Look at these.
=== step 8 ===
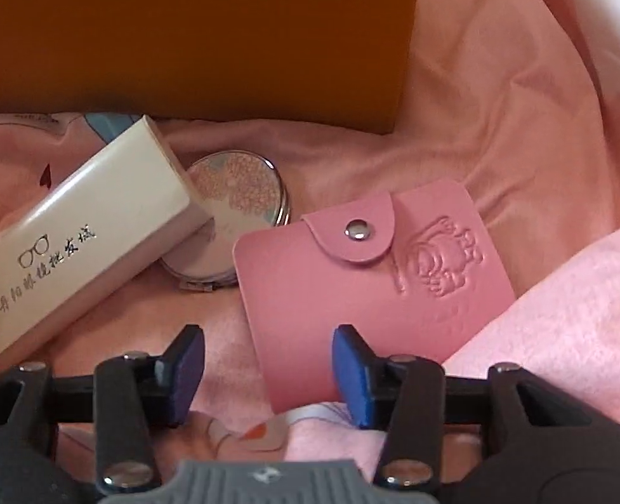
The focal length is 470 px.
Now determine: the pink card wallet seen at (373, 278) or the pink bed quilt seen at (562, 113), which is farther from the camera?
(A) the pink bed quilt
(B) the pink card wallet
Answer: (A)
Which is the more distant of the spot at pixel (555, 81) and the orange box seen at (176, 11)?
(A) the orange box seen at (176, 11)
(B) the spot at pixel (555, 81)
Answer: (B)
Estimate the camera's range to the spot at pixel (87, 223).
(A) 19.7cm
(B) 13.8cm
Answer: (A)
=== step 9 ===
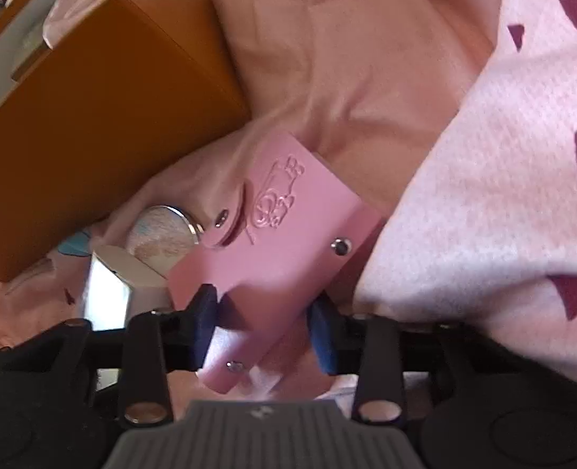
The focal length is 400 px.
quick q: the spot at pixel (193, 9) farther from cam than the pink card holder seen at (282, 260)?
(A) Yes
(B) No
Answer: (A)
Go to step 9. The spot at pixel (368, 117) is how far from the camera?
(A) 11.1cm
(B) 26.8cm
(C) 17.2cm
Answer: (C)
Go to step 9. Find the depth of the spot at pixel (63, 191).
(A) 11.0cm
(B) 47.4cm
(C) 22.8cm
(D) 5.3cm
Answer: (C)
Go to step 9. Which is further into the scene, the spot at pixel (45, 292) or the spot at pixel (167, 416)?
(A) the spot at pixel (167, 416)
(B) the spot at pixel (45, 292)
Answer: (B)
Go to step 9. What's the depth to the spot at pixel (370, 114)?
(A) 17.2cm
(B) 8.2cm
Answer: (A)
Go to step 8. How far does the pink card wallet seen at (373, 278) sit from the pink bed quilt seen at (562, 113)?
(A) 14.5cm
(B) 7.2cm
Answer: (A)
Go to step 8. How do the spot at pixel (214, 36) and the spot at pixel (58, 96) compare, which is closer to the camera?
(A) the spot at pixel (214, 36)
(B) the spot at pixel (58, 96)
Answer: (A)
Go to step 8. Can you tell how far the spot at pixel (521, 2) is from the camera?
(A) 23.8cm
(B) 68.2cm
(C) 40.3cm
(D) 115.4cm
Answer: (A)
